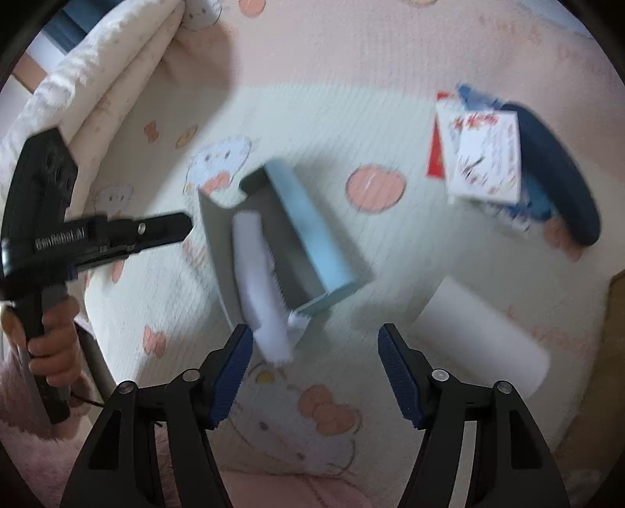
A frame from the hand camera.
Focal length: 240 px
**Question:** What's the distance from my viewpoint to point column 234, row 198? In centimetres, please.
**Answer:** 28

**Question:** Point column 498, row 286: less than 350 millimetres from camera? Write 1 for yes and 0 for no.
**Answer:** 1

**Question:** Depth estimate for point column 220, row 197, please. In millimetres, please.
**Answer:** 287

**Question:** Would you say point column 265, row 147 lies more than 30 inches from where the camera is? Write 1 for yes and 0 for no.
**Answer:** 0

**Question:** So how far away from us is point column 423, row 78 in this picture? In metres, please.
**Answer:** 0.19

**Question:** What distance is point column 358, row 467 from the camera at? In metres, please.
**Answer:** 0.16

